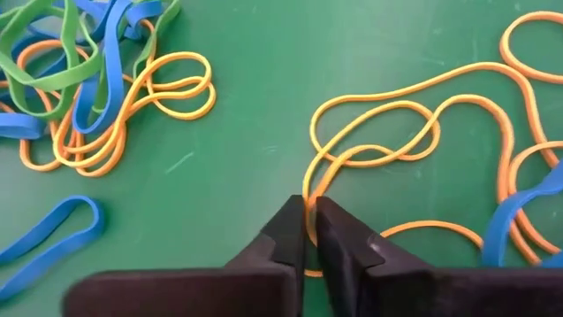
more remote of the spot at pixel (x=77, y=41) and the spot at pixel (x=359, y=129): The spot at pixel (x=77, y=41).
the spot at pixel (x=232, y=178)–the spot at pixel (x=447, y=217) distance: 84 millimeters.
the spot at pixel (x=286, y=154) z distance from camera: 121 millimeters.
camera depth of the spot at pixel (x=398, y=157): 112 millimeters.
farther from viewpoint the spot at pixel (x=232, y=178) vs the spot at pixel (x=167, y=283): The spot at pixel (x=232, y=178).
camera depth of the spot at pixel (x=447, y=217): 103 millimeters.
